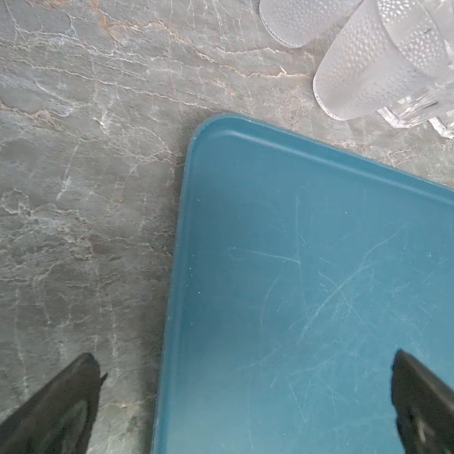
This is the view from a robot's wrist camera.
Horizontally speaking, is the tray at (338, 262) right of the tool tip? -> Yes
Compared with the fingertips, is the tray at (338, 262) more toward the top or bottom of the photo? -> The tray at (338, 262) is nearer the top of the photo than the fingertips.
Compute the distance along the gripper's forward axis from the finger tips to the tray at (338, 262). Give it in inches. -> Something like 4.5 inches.
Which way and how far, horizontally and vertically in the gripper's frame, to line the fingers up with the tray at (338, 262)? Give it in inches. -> Shift 2.6 inches right and 2.2 inches down.
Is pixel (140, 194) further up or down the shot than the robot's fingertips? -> In the shot, pixel (140, 194) appears further up.
